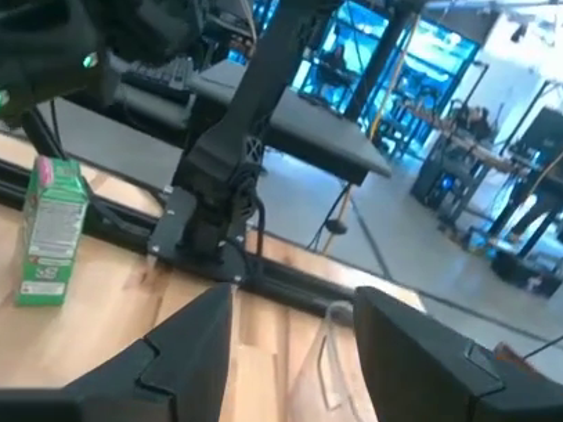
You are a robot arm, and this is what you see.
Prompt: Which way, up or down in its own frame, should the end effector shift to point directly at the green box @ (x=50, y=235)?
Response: down

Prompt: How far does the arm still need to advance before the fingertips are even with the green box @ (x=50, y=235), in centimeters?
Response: 26.0 centimeters

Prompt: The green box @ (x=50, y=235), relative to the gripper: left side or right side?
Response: left

